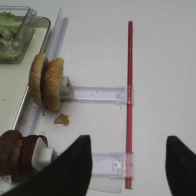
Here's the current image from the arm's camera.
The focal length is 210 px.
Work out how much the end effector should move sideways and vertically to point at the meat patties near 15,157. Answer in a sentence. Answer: For a straight-on approach to the meat patties near 15,157, shift the end effector 14.6 cm left and 10.1 cm down.
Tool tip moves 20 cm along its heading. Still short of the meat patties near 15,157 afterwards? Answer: Nope
